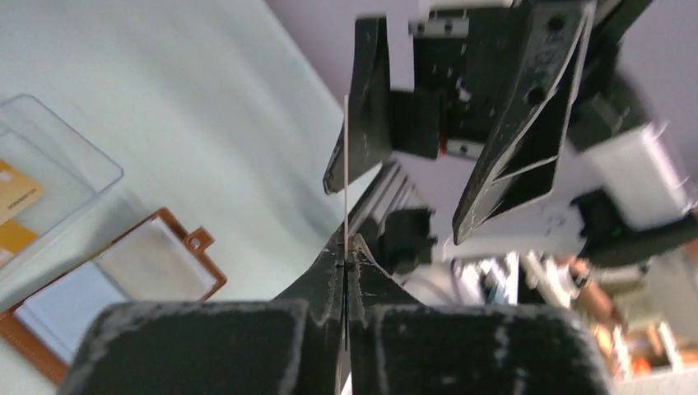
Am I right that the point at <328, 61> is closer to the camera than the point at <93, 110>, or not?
no

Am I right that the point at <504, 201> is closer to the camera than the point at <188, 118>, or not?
yes

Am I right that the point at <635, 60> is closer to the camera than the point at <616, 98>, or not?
no

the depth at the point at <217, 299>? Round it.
about 0.40 m

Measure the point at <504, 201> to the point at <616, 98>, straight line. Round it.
about 0.15 m

